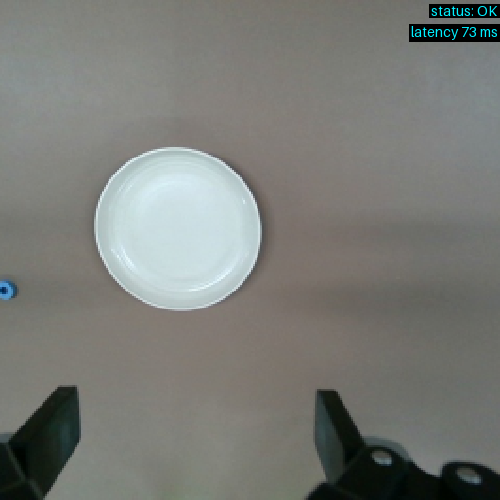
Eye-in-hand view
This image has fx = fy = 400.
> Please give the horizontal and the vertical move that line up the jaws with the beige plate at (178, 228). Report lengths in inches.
1.8 left and 1.9 up
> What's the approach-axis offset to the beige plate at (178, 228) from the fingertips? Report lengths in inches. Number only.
13.7
